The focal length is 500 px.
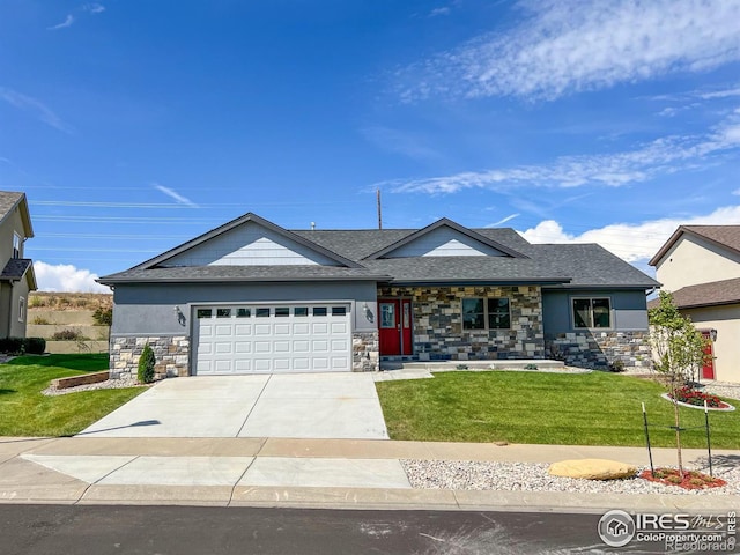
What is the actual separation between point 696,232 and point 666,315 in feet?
66.9

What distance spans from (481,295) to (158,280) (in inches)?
453

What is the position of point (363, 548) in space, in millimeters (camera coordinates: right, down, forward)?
(-67, 2847, 5211)

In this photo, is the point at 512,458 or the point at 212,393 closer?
the point at 512,458

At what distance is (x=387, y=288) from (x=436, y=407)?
24.2 ft

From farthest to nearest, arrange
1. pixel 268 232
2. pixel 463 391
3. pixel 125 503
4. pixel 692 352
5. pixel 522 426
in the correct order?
pixel 268 232 → pixel 463 391 → pixel 522 426 → pixel 692 352 → pixel 125 503

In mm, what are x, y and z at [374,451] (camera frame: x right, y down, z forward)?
(74, 3186, 9086)

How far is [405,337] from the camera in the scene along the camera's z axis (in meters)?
19.0

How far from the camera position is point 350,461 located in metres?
8.39

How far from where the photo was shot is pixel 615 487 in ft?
24.3

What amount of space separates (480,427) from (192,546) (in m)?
7.04

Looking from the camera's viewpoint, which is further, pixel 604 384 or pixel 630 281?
pixel 630 281

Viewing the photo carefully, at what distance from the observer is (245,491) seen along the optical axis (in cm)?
682

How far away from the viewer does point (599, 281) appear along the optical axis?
20109 mm

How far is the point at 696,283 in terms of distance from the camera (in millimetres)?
25969

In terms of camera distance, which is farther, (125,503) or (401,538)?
(125,503)

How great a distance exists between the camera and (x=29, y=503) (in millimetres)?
6516

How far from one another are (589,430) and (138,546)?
8992mm

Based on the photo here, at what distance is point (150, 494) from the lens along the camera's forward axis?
22.2ft

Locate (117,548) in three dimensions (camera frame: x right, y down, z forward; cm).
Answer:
(-259, 278, 510)

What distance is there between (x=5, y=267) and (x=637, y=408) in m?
26.8

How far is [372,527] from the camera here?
19.1 ft

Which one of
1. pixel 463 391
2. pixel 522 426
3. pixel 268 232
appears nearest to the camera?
pixel 522 426
